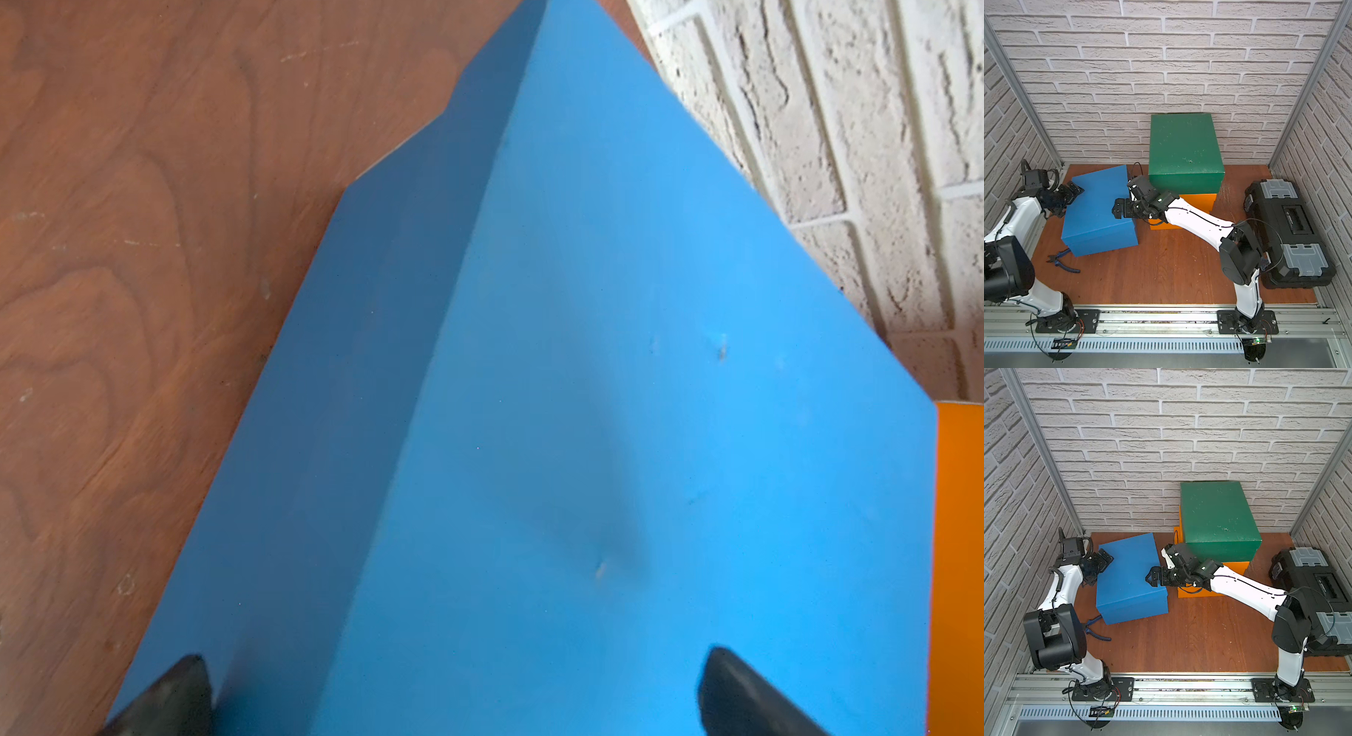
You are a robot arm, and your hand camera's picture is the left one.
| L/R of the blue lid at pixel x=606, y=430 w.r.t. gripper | Right |
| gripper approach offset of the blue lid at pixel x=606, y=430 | 3.4 centimeters |
